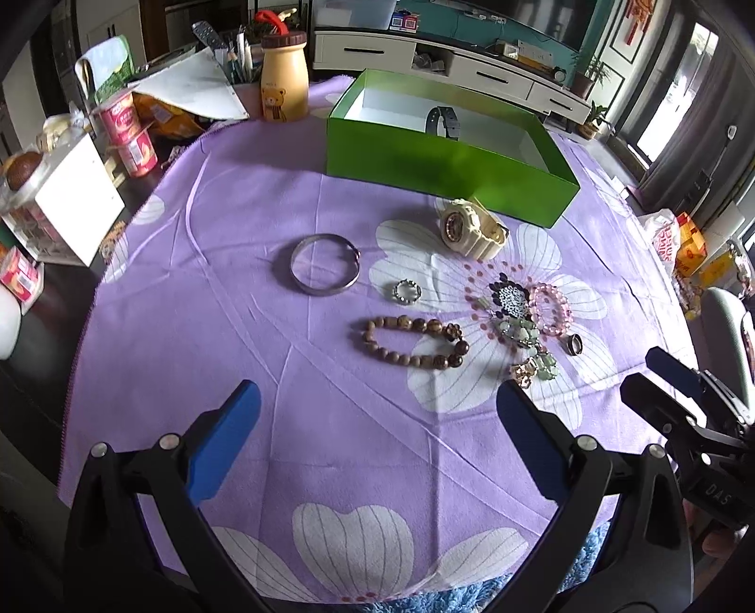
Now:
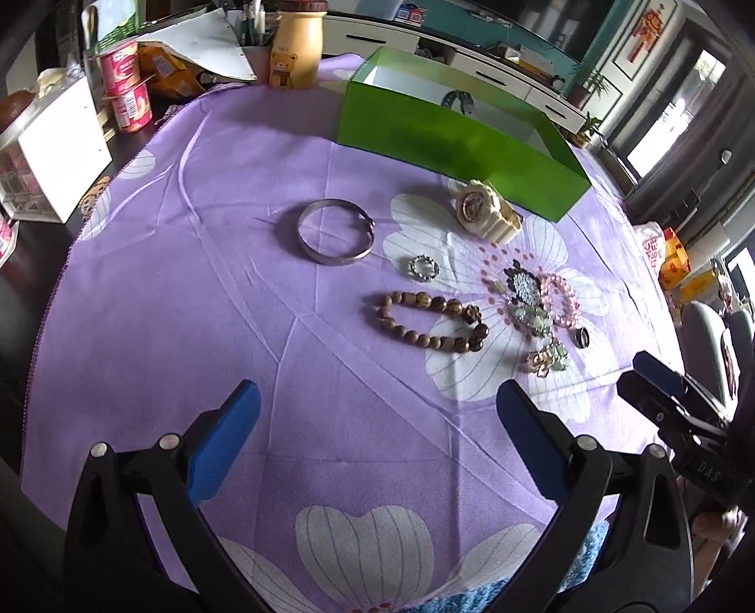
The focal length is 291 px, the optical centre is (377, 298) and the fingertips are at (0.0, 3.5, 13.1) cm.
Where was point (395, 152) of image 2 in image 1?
[383, 178]
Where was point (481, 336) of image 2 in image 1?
[460, 353]
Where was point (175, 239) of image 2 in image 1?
[187, 280]
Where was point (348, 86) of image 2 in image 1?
[329, 123]
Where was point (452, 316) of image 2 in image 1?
[434, 335]
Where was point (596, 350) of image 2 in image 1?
[590, 355]
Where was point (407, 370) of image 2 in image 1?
[390, 387]
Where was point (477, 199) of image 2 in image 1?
[458, 219]
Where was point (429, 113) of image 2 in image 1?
[410, 140]
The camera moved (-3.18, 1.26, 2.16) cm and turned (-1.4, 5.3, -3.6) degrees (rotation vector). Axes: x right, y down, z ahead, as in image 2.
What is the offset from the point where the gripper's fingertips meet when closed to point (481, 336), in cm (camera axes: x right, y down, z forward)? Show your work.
Match in image 1: (460, 353)
Lens distortion: small
Corrected for the turn = (460, 353) rotated by (1.4, -5.3, 3.6) degrees = (428, 349)
Disparity in x = 428 - 481 = -53 px
Pixels from centre = 428 - 377 = 51 px
Depth = (focal length · move right - pixels from centre · move ahead) / disparity = (291 · (-3.18) - 51 · 2.16) / (-53) = (-925.38 - 110.16) / (-53) = -1035.54 / (-53) = 19.5 cm
Right of the camera ≈ 7.3 cm
Down from the camera ≈ 2.7 cm
From the fingertips = (right, down, depth) - fingertips = (7.3, 2.7, 19.5) - (0.0, 3.5, 13.1) = (7.3, -0.8, 6.4) cm
If I closed now, would that point be between the fingertips? no
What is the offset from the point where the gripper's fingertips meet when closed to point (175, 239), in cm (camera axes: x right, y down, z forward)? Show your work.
Match in image 1: (187, 280)
Lens distortion: too large to triangulate
Depth by eye ≈ 17.4 cm
Right of the camera ≈ -15.0 cm
Down from the camera ≈ -4.4 cm
From the fingertips = (right, down, depth) - fingertips = (-15.0, -4.4, 17.4) - (0.0, 3.5, 13.1) = (-15.0, -7.9, 4.3) cm
If I closed now, would that point be between the fingertips? no
